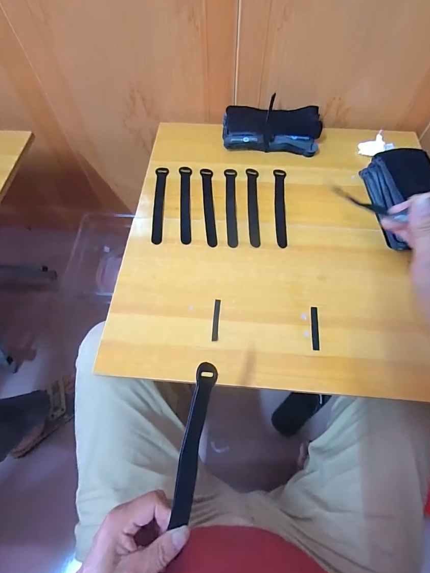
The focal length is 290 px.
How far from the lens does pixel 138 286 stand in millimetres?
484

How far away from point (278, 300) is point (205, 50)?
0.529 m

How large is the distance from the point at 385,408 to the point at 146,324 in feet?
1.282

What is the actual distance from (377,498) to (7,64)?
3.555 ft

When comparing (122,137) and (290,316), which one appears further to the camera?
(122,137)

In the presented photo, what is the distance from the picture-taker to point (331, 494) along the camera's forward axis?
42.7cm

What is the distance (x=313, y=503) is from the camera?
0.429 meters

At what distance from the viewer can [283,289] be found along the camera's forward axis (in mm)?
483

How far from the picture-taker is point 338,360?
17.03 inches

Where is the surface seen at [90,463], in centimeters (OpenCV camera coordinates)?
(-17.1, 24.3, 39.3)

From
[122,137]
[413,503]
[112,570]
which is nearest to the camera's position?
[112,570]

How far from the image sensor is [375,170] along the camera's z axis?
1.807ft

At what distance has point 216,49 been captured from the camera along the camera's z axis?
1.896 feet

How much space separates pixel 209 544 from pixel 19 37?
934mm

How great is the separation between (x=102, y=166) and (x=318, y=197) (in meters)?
0.649

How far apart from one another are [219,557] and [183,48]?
2.697 feet

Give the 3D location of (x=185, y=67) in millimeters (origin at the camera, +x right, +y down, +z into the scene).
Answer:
(-64, -470, 614)

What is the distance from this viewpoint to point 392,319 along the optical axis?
439mm

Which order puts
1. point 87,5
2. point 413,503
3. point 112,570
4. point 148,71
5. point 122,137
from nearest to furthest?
point 112,570 < point 413,503 < point 87,5 < point 148,71 < point 122,137

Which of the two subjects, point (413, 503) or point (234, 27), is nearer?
point (413, 503)

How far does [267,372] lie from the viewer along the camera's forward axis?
418 millimetres

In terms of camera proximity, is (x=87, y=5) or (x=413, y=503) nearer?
(x=413, y=503)

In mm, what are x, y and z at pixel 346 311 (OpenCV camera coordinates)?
(211, 39, 459)
